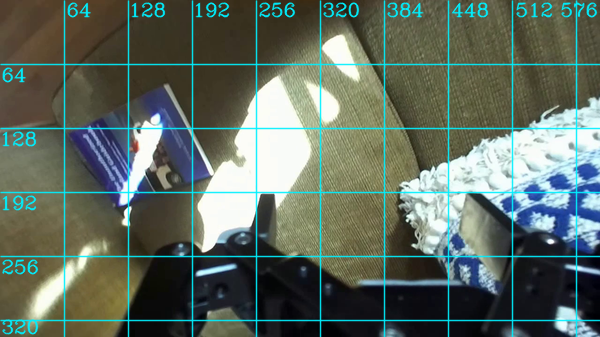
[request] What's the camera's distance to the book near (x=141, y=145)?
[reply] About 57.1 cm.
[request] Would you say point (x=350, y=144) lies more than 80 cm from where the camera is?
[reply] No.
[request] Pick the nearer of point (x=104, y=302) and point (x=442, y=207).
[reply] Point (x=442, y=207).
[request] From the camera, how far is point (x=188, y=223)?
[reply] About 60.0 cm.
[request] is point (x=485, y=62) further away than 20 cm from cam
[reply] Yes.
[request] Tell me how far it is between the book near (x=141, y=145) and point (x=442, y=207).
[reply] About 47.1 cm.
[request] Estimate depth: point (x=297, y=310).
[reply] About 8.5 cm.
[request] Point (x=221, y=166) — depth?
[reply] About 54.1 cm.
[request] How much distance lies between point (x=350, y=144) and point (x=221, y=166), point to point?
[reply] About 21.0 cm.
